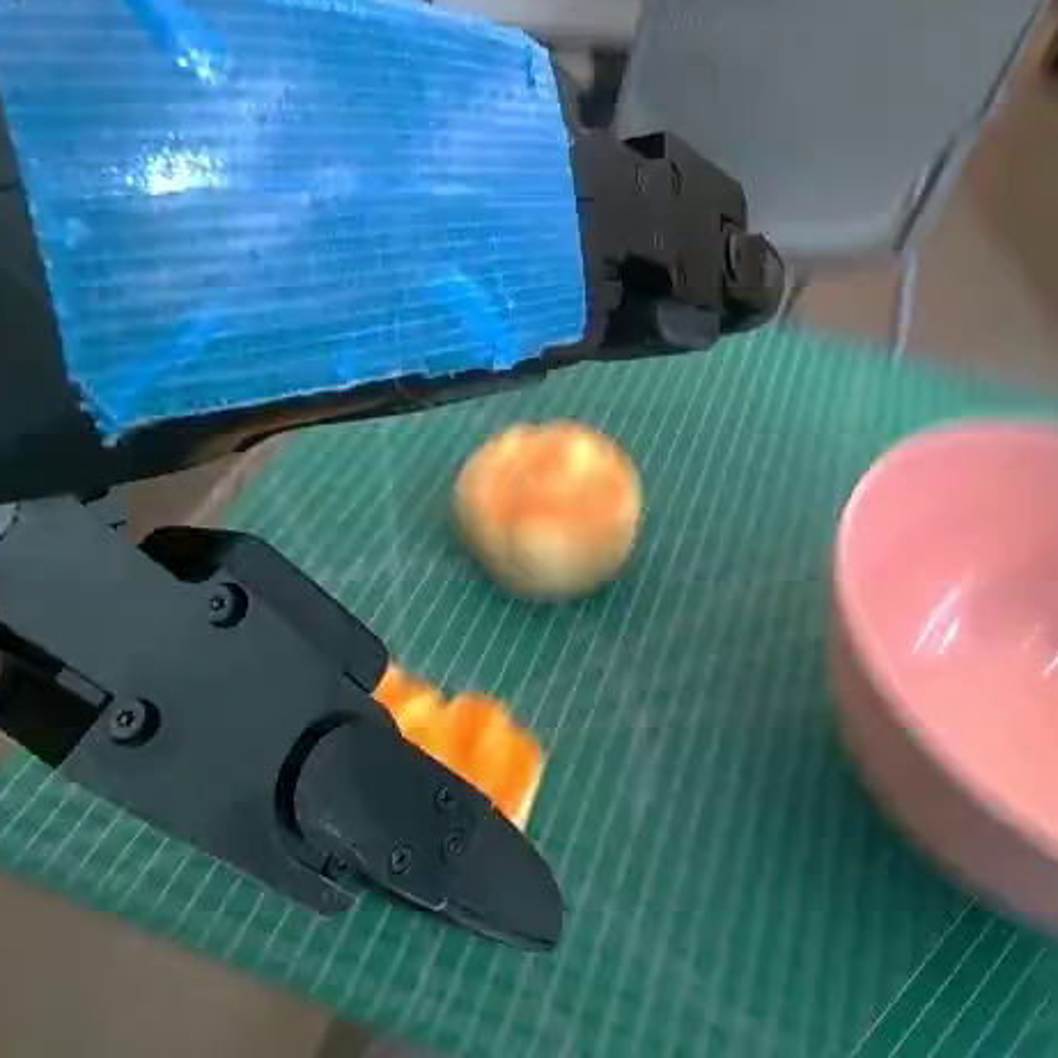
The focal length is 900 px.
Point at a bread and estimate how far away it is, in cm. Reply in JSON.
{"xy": [551, 489], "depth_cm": 36.2}
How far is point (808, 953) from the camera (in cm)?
29.2
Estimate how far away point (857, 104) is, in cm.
99.4
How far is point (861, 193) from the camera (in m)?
1.10
